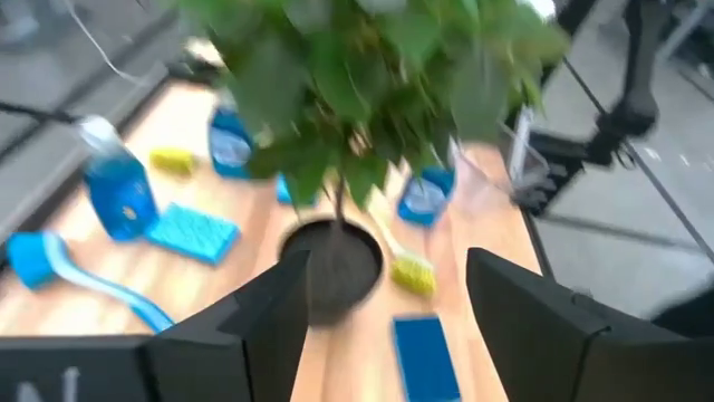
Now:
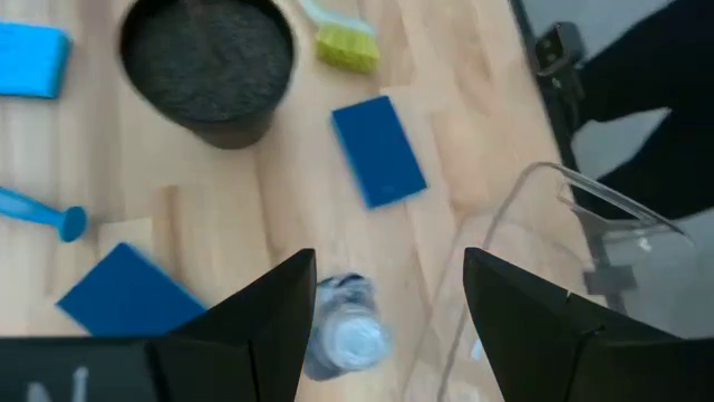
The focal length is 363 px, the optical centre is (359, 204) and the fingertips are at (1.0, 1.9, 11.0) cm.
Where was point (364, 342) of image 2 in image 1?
out of view
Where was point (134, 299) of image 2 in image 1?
out of view
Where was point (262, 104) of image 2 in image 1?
[349, 299]
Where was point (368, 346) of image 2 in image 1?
out of view
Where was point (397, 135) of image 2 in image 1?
[441, 350]
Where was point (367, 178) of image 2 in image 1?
[411, 379]
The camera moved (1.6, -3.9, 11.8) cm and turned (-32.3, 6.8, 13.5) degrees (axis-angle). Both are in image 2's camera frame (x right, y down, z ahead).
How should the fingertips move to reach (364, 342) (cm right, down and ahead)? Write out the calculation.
Same point in image 1: out of view, so can't triangulate
Estimated depth ≈ 16.3 cm
Right of the camera = (x - centre x) × depth / focal length = (364 - 359) × 16.3 / 363 = 0.2 cm
Down from the camera = (y - centre y) × depth / focal length = (342 - 204) × 16.3 / 363 = 6.2 cm
Offset = (right, down, depth) - fingertips = (0.2, 6.2, 16.3) - (1.0, 1.9, 11.0) = (-0.8, 4.3, 5.3) cm
Is that point where the fingertips would close? no
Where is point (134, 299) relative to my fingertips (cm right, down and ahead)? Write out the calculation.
Same point in image 1: out of view, so can't triangulate
Estimated depth ≈ 28.4 cm
Right of the camera ≈ -17.9 cm
Down from the camera ≈ 7.6 cm
Offset = (right, down, depth) - fingertips = (-17.9, 7.6, 28.4) - (1.0, 1.9, 11.0) = (-18.9, 5.7, 17.4) cm
Is that point where the fingertips would close? no
